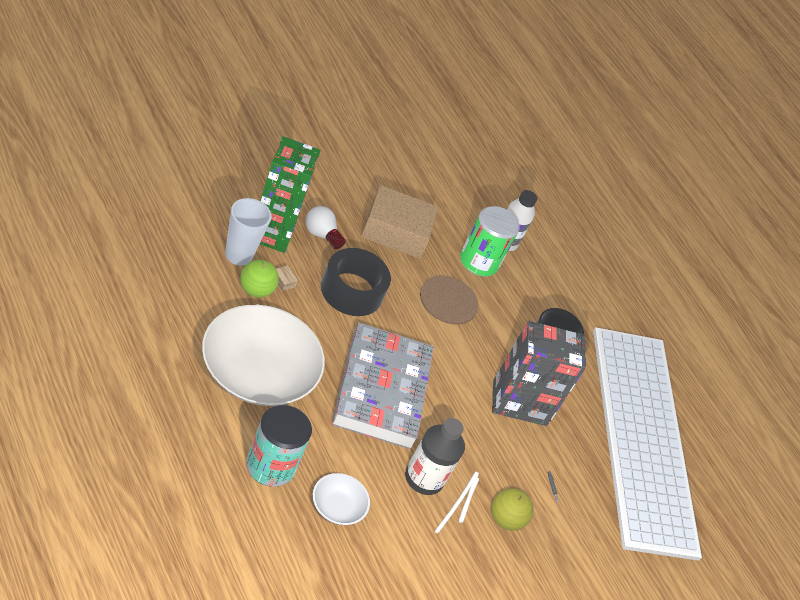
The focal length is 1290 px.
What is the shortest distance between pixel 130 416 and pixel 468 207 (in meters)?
0.797

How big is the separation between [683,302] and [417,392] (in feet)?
2.064

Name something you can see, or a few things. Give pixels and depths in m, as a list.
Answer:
- bottle (436, 457): 1.874 m
- box (538, 373): 2.000 m

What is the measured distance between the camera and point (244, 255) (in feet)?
6.910

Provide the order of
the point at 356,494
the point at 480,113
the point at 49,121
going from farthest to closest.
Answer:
the point at 480,113, the point at 49,121, the point at 356,494

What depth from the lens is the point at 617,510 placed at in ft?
6.661

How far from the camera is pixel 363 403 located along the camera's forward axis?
1983 millimetres

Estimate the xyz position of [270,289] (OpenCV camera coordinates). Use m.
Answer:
(-0.208, -0.017, 2.069)

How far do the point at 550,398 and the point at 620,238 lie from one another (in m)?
0.520

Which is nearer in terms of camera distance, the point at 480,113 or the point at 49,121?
the point at 49,121

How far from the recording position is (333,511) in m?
1.875

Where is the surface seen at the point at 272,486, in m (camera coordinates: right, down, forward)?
(-0.185, 0.271, 1.871)

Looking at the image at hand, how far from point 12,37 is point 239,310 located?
725mm

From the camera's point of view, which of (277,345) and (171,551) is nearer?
(171,551)

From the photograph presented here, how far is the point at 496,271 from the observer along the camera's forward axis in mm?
2282

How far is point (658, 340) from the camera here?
89.88 inches

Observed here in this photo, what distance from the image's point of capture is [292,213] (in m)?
2.104

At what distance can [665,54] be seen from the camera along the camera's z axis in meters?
2.892
